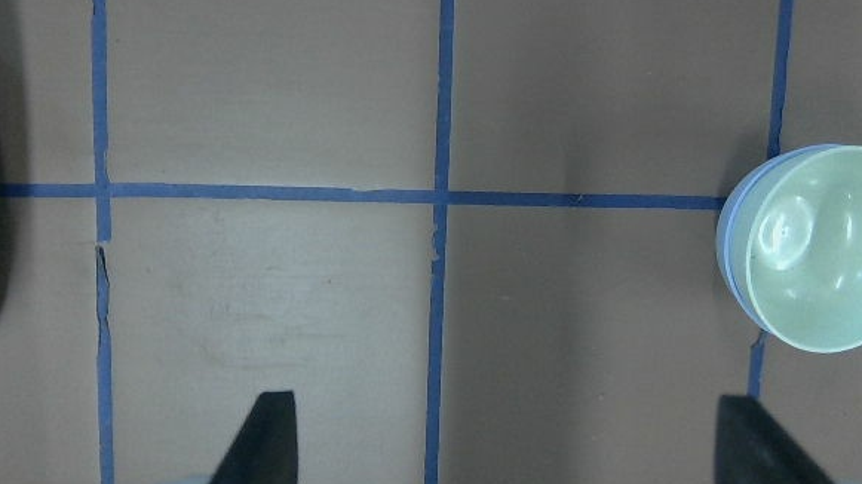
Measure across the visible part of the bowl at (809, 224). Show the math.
Real span ~ 13.2 cm
Edges: (808, 147), (808, 351)
Apparent span = 351 - 147 = 204 px
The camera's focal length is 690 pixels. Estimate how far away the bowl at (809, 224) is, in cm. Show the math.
Depth = focal length * real span / apparent span = 690 * 13.2 / 204 = 44.6 cm
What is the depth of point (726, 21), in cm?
48.5
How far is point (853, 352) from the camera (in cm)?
51.5
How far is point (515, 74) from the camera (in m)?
0.486
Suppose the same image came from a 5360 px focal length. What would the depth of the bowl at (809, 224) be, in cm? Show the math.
Depth = focal length * real span / apparent span = 5360 * 13.2 / 204 = 346.8 cm
